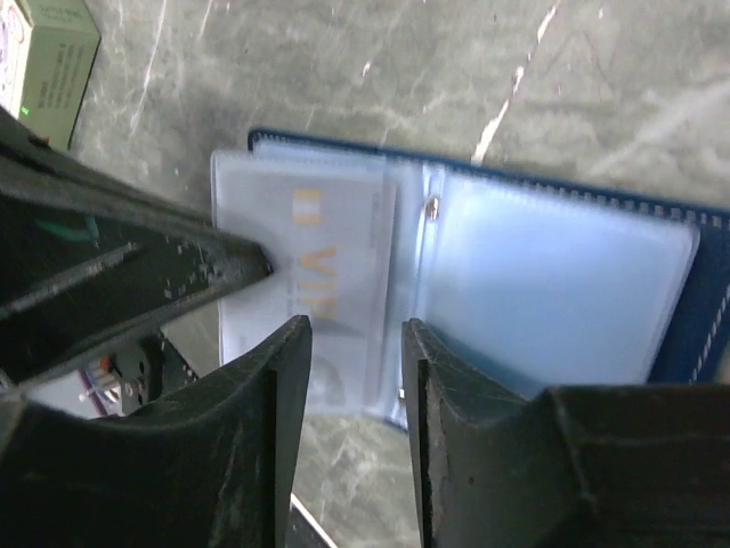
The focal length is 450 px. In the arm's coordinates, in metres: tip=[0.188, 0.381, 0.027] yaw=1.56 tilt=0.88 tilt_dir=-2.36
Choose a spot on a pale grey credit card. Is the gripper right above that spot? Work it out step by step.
Pale grey credit card: pixel (321, 216)
Spot straight below the gripper: (372, 317)
Offset right in the picture ~ -0.013 m
Offset up in the picture ~ 0.035 m
Picture right, in the arm's axes = (cos(yaw), sin(yaw)) = (cos(1.56), sin(1.56)) = (0.011, 1.000)
Picture up, in the arm's axes = (-sin(yaw), cos(yaw)) = (-1.000, 0.011)
Move = offset right * picture right + offset up * picture up = -0.013 * (0.011, 1.000) + 0.035 * (-1.000, 0.011) = (-0.035, -0.013) m
Goal = tip + move = (0.188, 0.381) + (-0.035, -0.013) = (0.153, 0.368) m
Length of the move = sqrt((-0.035)**2 + (-0.013)**2) = 0.037 m
Lined up (within 0.02 m)? 0.037 >= 0.02, so no
